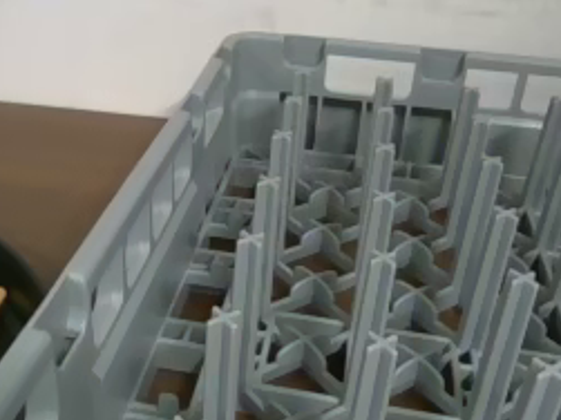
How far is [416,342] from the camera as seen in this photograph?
14.86 inches

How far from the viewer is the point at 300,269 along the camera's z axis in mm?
406

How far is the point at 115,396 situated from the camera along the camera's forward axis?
0.30 meters

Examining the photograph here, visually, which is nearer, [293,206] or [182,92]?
[293,206]

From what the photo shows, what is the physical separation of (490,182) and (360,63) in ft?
0.62

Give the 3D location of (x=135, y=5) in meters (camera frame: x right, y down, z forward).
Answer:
(-0.124, -0.174, 0.604)

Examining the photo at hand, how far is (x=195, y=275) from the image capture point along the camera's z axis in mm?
407

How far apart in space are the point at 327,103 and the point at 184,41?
0.15 m

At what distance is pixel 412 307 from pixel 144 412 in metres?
0.16

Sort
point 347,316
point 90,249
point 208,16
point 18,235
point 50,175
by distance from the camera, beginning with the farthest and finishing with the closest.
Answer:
point 208,16 > point 50,175 > point 18,235 > point 347,316 > point 90,249

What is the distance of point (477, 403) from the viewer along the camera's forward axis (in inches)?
12.52

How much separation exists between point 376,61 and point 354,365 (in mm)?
292

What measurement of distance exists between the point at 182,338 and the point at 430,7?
0.36m

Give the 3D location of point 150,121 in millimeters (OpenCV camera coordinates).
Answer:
(-116, -78, 635)

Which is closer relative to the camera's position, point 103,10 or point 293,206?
point 293,206

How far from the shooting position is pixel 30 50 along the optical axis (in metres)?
0.63

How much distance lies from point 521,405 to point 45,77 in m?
0.52

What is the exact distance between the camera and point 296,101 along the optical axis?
52.6 centimetres

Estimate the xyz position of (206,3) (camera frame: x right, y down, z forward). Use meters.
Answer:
(-0.063, -0.173, 0.601)

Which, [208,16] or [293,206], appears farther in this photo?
[208,16]

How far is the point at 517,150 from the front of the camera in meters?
0.53

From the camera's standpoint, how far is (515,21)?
593 mm

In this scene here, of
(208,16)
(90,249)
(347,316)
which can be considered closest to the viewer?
(90,249)
